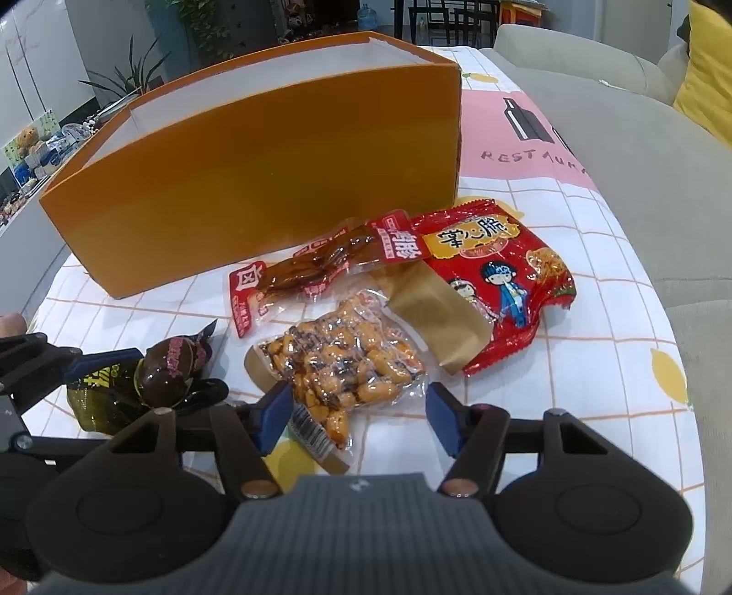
Prompt: Please verify whether the lens is less than 40 inches from the point at (520, 51).
Response: yes

Prompt: what depth is the point at (384, 56) at
In inches, please. Just the number.
Response: 10.9

Prompt: What is the distance between the camera and the point at (425, 84) (inches)? Just the number.
Response: 6.6

Prompt: For this photo, is the point at (388, 148) or the point at (421, 408) closer to the camera?
Response: point at (421, 408)

Prompt: Going by depth from the camera, is the point at (564, 226) the nearer one relative to the point at (380, 439)?
Response: no

